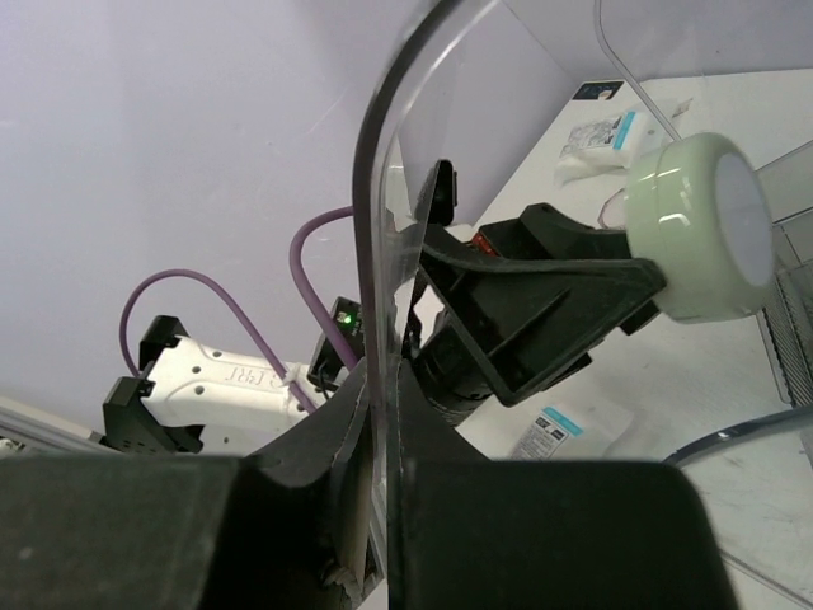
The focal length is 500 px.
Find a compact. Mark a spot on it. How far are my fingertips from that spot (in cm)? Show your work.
Where the fingertips would meet: at (385, 368), depth: about 14.9 cm
Compact: at (705, 229), depth: about 16.9 cm
Forward = object depth - fingertip depth = 16.9 - 14.9 = 2.0 cm
Right of the fingertips: about 10.9 cm
Down from the fingertips: about -4.5 cm
Distance = sqrt(forward^2 + right^2 + down^2) = sqrt(2.0^2 + 10.9^2 + (-4.5)^2) = 12.0 cm
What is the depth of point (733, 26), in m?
0.536
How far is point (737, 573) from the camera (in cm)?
34.2
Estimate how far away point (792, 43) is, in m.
0.506
